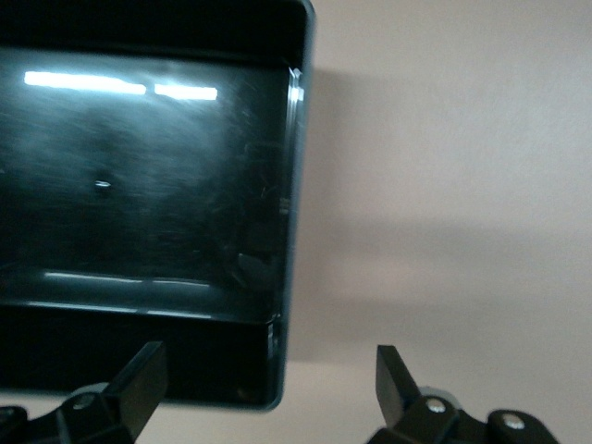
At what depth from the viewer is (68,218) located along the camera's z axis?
0.971 feet

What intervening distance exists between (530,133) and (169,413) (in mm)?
400

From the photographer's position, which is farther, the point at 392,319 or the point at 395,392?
the point at 392,319

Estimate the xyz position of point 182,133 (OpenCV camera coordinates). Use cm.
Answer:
(-9.2, -7.2, 28.5)

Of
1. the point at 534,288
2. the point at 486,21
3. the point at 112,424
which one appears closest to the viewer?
the point at 112,424

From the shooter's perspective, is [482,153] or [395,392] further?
[482,153]

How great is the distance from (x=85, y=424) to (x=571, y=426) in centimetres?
42.7

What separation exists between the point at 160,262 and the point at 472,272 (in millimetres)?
269

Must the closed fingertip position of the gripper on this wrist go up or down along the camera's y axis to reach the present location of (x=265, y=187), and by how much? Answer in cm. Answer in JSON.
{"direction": "up", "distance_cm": 8.9}

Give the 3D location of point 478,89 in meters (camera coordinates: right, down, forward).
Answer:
(0.144, -0.107, 0.283)

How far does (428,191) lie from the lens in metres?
0.298

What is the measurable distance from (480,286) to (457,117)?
5.78 inches

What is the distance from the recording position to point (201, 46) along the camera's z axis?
10.41 inches

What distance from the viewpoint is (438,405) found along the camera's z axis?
0.103m

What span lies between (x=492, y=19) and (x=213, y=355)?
335 millimetres

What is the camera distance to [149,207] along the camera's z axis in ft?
0.969

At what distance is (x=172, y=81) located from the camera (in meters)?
0.277

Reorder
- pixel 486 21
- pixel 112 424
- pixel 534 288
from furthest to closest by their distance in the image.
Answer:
pixel 534 288, pixel 486 21, pixel 112 424

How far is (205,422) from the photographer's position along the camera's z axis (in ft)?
1.093

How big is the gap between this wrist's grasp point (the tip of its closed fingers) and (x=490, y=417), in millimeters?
92

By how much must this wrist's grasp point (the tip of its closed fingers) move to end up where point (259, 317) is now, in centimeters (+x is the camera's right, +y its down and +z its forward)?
(-2.3, 2.3, 14.8)

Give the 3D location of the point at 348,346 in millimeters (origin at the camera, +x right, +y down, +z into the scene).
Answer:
(45, 111, 322)

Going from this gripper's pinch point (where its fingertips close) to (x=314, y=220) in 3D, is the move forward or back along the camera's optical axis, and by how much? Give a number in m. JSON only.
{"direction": "forward", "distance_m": 0.137}

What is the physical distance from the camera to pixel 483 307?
318 mm

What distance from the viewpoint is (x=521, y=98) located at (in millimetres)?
285

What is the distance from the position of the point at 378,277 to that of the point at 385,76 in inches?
6.53

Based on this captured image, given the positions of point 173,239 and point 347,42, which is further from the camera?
point 173,239
